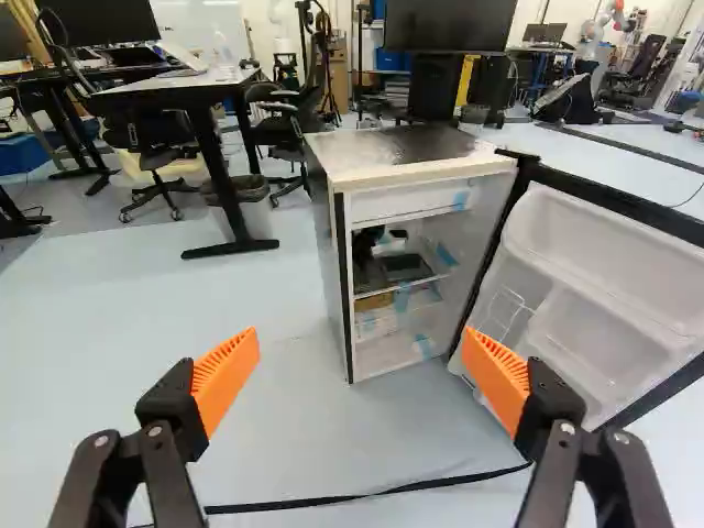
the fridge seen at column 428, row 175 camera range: 0.54 m
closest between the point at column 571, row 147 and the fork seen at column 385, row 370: no fork in view
